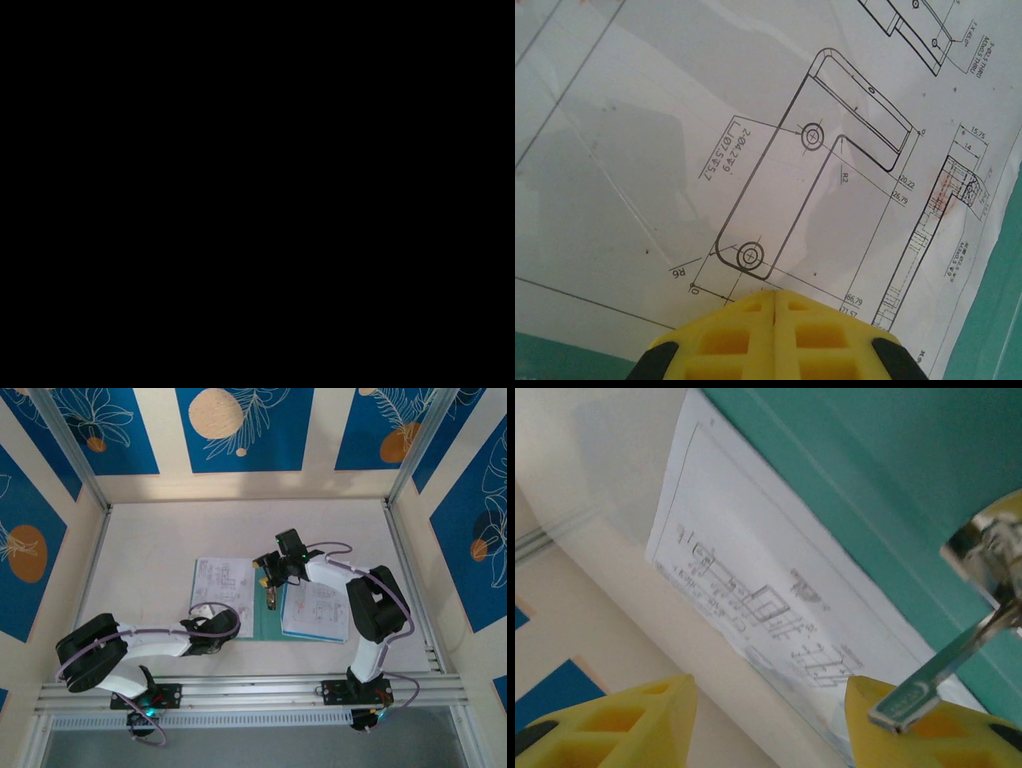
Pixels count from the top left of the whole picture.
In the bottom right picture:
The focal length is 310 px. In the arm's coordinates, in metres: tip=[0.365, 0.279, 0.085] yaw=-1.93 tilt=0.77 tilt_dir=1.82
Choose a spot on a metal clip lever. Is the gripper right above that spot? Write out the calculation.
Metal clip lever: pixel (935, 677)
Where the gripper would land: (872, 564)
Error right in the picture ≈ 0.032 m
Error up in the picture ≈ 0.028 m, ignoring height (the point only appears below the landing spot because of the viewpoint)
Picture right, in the arm's axes = (cos(yaw), sin(yaw)) = (cos(-1.93), sin(-1.93)) = (-0.352, -0.936)
Picture up, in the arm's axes = (-sin(yaw), cos(yaw)) = (0.936, -0.352)
Move = error right × picture right + error up × picture up = 0.032 × (-0.352, -0.936) + 0.028 × (0.936, -0.352) = (0.015, -0.040) m
Goal = tip + move = (0.365, 0.279) + (0.015, -0.040) = (0.380, 0.239) m
Distance to move = √(0.015² + (-0.040)²) = 0.043 m
Lined up (within 0.02 m)? 0.043 ≥ 0.02, so no
